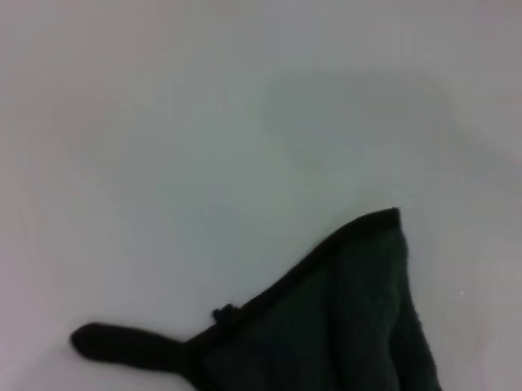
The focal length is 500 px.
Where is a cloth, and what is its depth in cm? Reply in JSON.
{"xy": [336, 326], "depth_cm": 21.2}
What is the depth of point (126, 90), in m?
0.266
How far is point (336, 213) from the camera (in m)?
0.239
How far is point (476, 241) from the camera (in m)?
0.236
